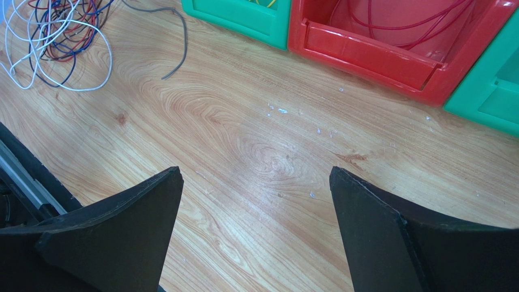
the green bin @ (242, 15) distance to camera ... 22.4 cm
forward TCP travel left to the red bin @ (355, 35) ... 9.3 cm
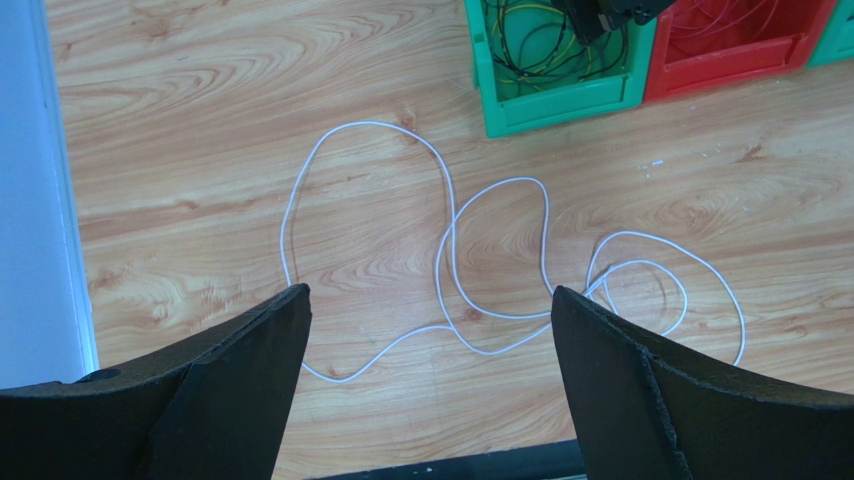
the red plastic bin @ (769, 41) distance to camera ... 30.9 cm
